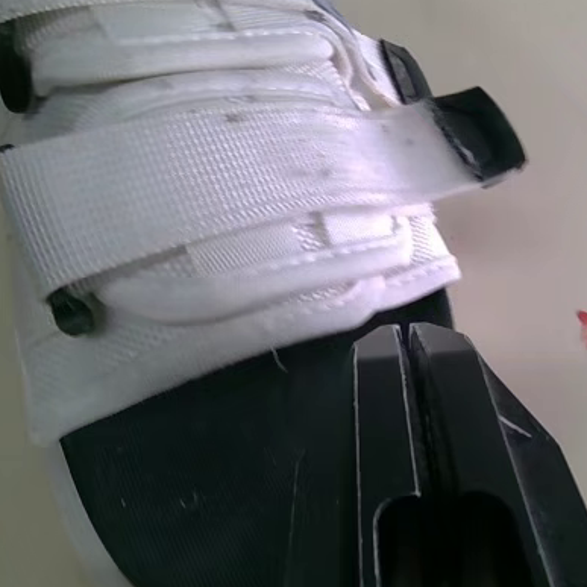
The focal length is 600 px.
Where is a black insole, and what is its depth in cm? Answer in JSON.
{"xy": [197, 480], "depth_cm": 10.2}
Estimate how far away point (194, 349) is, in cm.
10.0
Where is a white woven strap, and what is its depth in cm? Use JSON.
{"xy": [113, 196], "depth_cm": 9.8}
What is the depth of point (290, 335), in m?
0.103
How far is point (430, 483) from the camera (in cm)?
6.4
